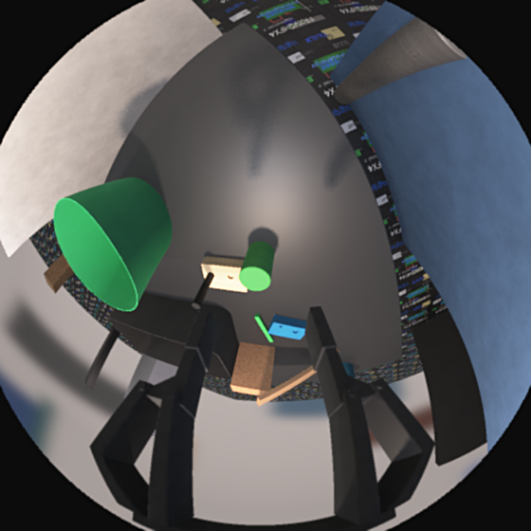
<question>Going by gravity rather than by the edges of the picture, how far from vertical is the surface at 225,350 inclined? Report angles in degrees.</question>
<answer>0 degrees</answer>
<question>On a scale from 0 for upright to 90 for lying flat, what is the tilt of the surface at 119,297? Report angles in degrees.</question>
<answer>7 degrees</answer>
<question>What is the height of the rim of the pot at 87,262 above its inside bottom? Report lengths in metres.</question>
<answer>0.116 meters</answer>
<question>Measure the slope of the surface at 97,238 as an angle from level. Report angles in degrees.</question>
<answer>82 degrees</answer>
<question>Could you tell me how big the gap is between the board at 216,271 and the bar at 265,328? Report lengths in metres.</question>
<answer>0.084 meters</answer>
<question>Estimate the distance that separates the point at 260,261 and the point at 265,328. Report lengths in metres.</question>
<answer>0.212 meters</answer>
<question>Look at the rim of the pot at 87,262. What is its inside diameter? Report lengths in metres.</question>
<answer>0.185 meters</answer>
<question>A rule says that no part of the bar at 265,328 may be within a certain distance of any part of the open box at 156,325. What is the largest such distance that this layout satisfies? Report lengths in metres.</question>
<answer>0.055 meters</answer>
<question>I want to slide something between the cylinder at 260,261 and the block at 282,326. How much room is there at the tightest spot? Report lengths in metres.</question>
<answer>0.129 meters</answer>
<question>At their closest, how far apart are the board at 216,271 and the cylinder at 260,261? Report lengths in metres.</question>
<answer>0.006 meters</answer>
